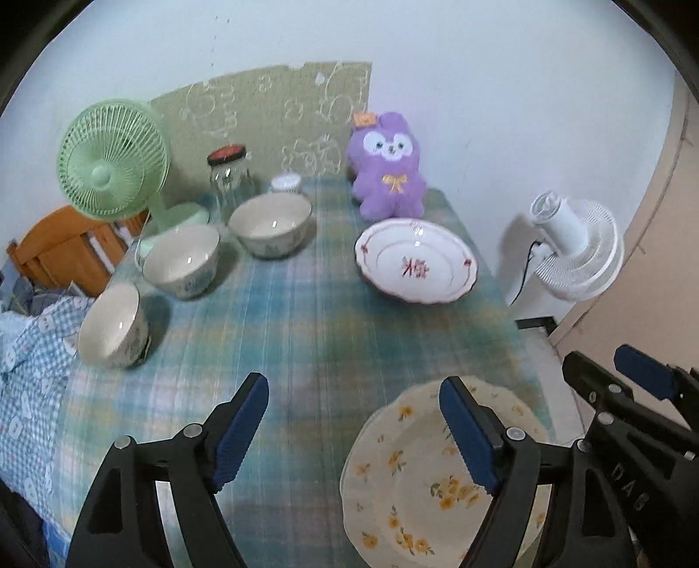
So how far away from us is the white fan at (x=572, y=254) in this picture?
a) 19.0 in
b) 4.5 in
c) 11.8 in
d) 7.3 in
a
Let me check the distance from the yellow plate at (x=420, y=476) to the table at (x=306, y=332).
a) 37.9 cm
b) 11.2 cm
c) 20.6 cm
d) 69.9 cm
c
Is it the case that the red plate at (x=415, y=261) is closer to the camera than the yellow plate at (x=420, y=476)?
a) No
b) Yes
a
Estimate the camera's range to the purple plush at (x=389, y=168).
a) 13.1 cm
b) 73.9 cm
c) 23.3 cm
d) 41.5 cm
d
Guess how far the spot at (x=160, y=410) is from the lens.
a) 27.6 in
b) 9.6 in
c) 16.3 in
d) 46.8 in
b
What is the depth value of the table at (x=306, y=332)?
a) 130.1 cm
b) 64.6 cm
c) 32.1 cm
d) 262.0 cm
c
